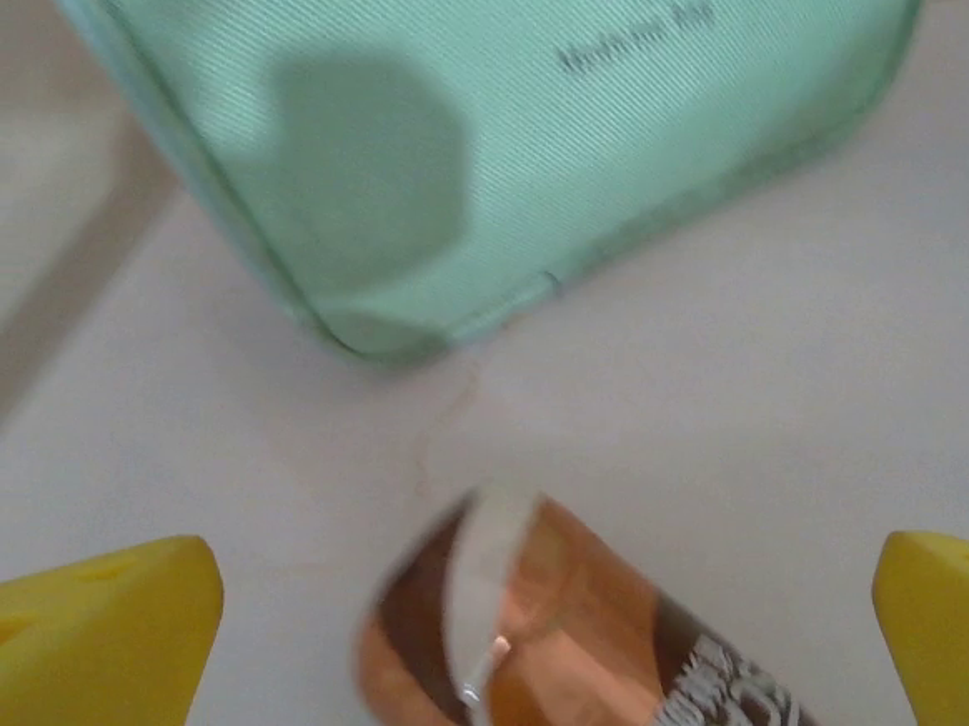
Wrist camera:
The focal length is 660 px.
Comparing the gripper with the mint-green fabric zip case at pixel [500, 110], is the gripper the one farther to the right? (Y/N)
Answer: Y
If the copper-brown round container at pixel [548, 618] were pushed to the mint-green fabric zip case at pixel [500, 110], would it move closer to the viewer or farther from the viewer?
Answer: farther
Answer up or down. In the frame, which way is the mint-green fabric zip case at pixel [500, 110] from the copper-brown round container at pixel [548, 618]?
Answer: up
